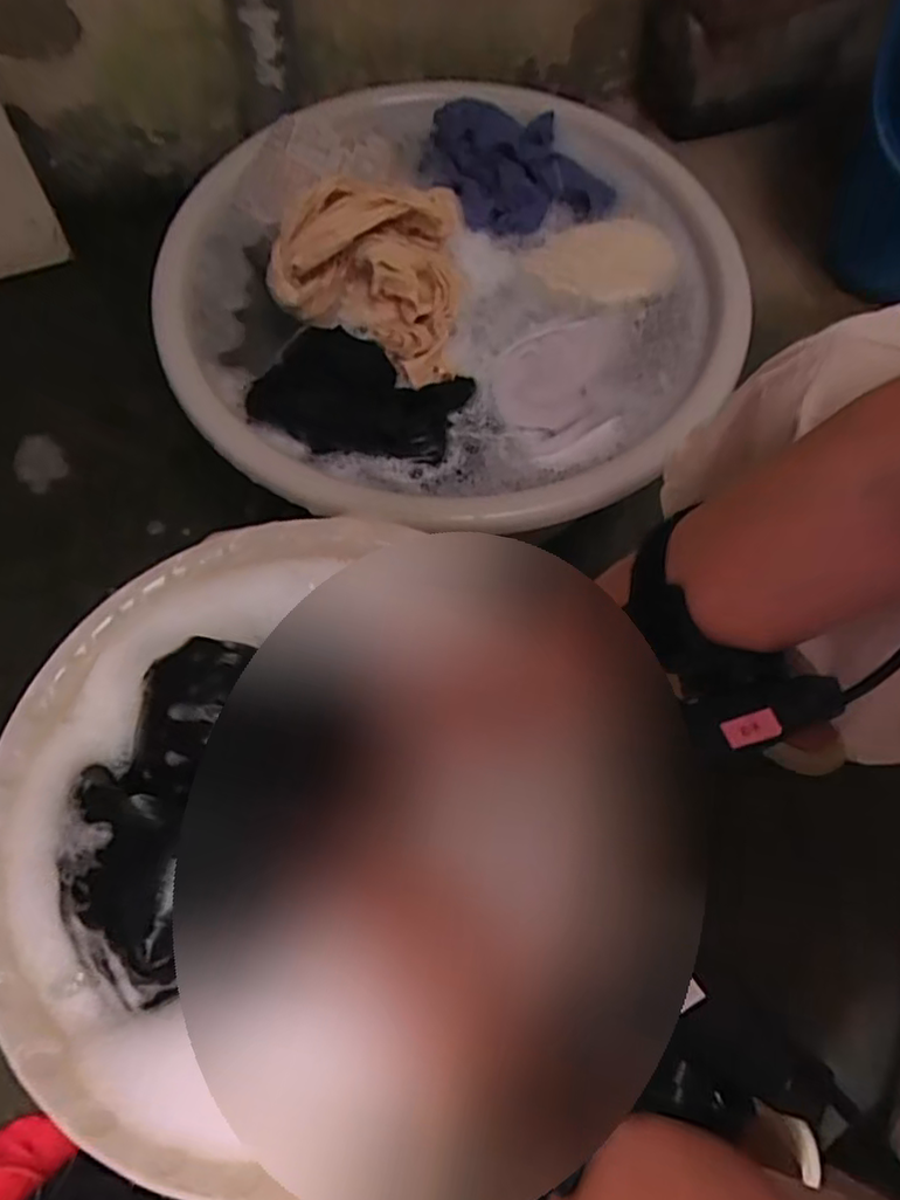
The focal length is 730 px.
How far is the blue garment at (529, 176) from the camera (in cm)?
68.6
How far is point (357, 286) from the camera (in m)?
0.573
